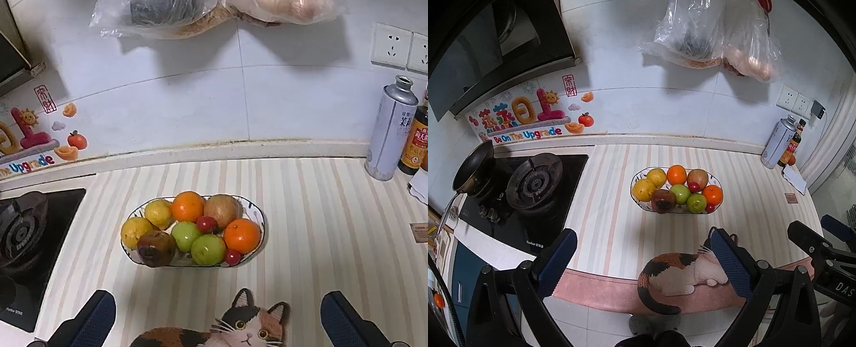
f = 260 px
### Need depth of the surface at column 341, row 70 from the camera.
46 centimeters.

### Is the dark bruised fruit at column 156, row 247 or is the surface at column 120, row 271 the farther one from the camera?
The surface at column 120, row 271.

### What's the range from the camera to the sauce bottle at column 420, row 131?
44 centimeters.

